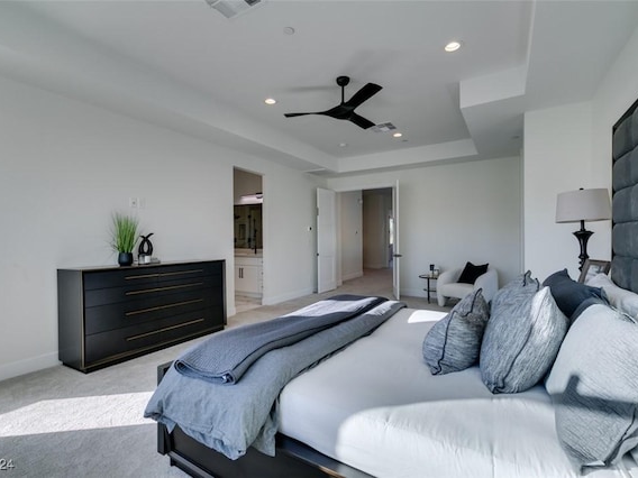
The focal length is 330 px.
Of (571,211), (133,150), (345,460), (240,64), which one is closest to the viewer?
(345,460)

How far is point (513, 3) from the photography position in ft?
7.53

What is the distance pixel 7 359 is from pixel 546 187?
208 inches

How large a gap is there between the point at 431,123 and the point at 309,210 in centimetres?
291

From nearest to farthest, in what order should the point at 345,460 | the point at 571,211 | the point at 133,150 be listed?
1. the point at 345,460
2. the point at 571,211
3. the point at 133,150

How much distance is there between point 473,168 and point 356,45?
407 cm

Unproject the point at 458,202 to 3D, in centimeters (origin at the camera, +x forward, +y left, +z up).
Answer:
(615, -257, 68)

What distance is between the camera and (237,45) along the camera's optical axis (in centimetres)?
275

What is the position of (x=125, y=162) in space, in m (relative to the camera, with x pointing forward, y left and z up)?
(3.56, 2.14, 0.85)

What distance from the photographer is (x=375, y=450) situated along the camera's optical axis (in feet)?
3.72

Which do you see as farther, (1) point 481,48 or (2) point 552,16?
(1) point 481,48

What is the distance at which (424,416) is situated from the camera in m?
1.15

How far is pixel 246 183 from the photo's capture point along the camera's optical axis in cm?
722

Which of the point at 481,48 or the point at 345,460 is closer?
the point at 345,460

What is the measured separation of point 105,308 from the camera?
292 cm

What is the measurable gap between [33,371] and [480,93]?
4.96 meters

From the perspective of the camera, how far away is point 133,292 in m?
3.14

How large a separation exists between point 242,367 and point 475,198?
572 centimetres

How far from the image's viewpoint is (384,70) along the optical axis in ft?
10.5

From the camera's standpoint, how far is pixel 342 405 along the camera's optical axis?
1252 mm

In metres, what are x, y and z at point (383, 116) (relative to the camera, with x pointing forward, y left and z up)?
(4.40, -0.85, 1.64)

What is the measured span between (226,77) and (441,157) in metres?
3.92

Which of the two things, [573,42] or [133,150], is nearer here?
[573,42]
